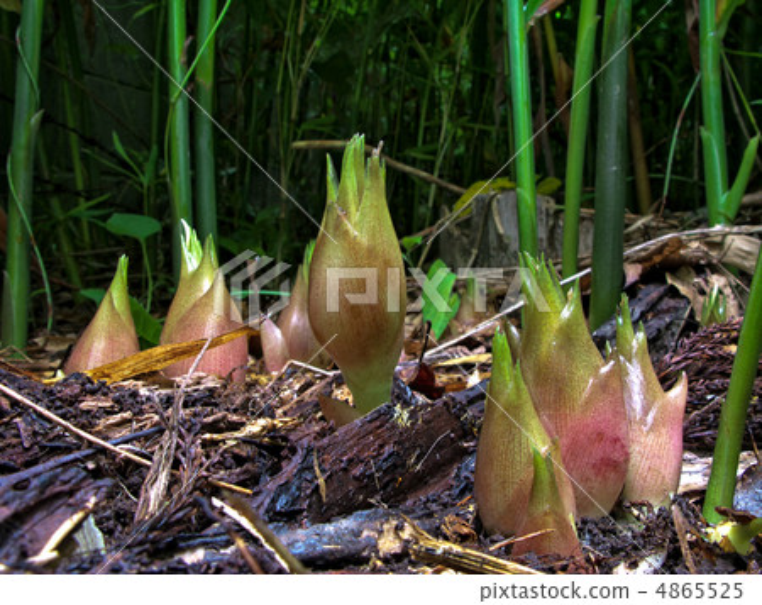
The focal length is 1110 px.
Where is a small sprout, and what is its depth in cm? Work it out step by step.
Position in the image: (204, 312)
Edge pixels: (185, 222), (217, 375)
Size in pixels = sqrt((217 - 185)^2 + (375 - 222)^2) = 156 px
Real size ≈ 5.4 cm
Distance = focal length * real size / size in pixels = 1110 * 5.4 / 156 = 38.4 cm
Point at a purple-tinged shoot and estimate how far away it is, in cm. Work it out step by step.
Position in the image: (359, 278)
Edge pixels: (353, 139), (366, 410)
Size in pixels = sqrt((366 - 353)^2 + (410 - 139)^2) = 271 px
Real size ≈ 7.5 cm
Distance = focal length * real size / size in pixels = 1110 * 7.5 / 271 = 30.7 cm
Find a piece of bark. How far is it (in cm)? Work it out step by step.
Position in the image: (373, 461)
Edge pixels: (258, 509), (483, 395)
Size in pixels = sqrt((483 - 258)^2 + (509 - 395)^2) = 252 px
Real size ≈ 6.8 cm
Distance = focal length * real size / size in pixels = 1110 * 6.8 / 252 = 30.0 cm
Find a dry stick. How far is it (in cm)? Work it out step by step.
Position in the image: (165, 455)
Edge pixels: (144, 521), (209, 338)
Size in pixels = sqrt((209 - 144)^2 + (521 - 338)^2) = 194 px
Real size ≈ 4.8 cm
Distance = focal length * real size / size in pixels = 1110 * 4.8 / 194 = 27.5 cm
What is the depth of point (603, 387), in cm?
28.5
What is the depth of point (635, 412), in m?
0.297
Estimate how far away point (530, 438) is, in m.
0.274
